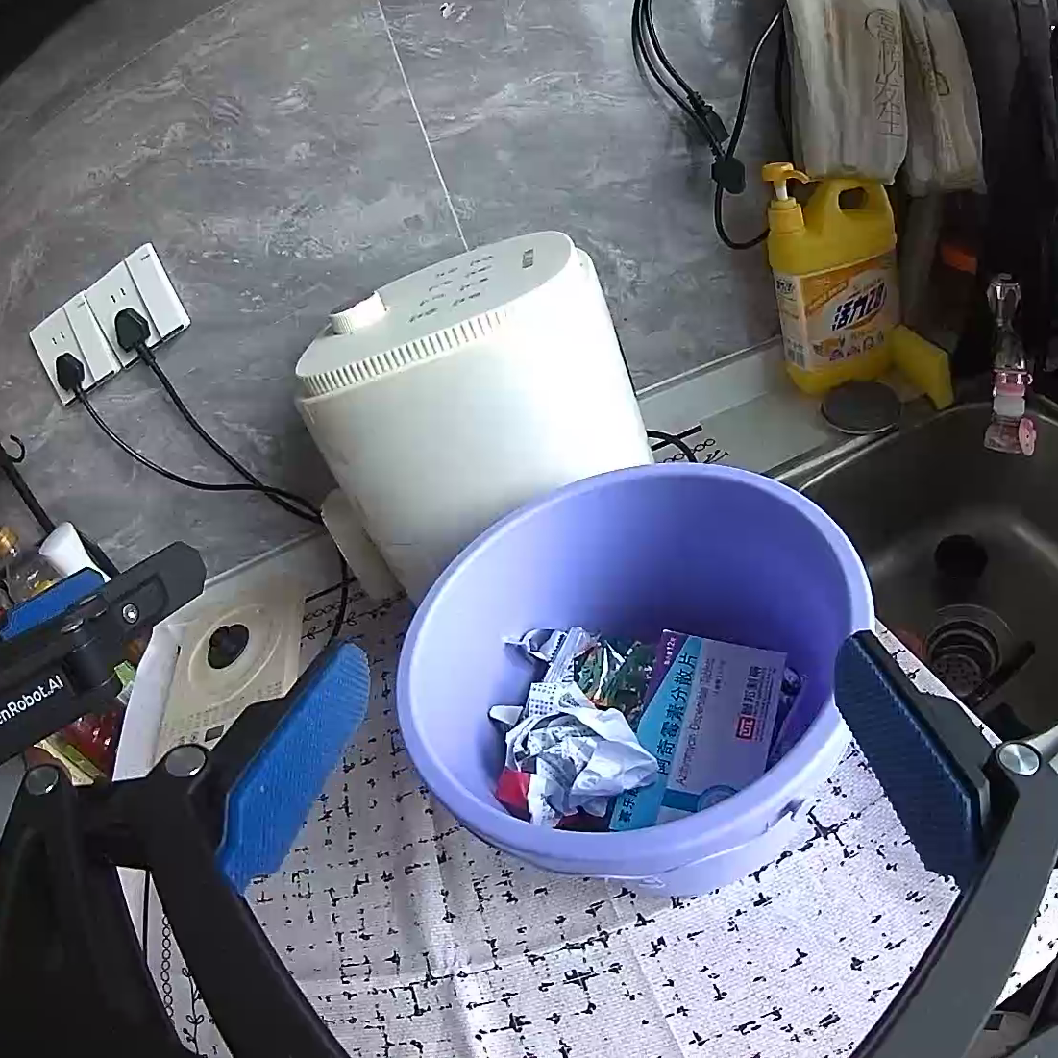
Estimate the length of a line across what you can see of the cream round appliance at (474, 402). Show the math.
Physical span: about 19.0 cm
Endpoints: (336, 478), (612, 327)
Apparent span = sqrt((612 - 336)^2 + (478 - 327)^2) = 315 px
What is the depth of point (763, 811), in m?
0.150
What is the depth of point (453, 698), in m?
0.252
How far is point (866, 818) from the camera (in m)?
0.261
